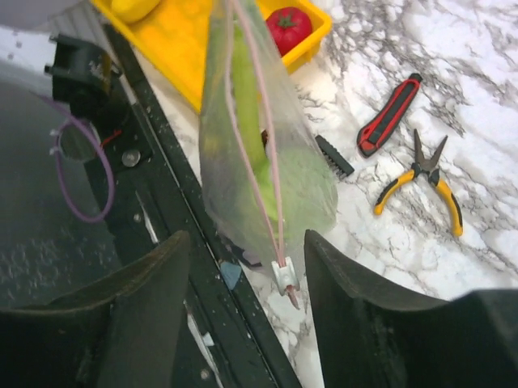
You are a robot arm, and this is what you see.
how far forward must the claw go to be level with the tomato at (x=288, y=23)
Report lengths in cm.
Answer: around 42.4 cm
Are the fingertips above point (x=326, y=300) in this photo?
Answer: yes
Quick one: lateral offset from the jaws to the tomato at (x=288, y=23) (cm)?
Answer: 5.1 cm to the right
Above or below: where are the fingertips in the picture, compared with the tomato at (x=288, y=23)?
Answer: below
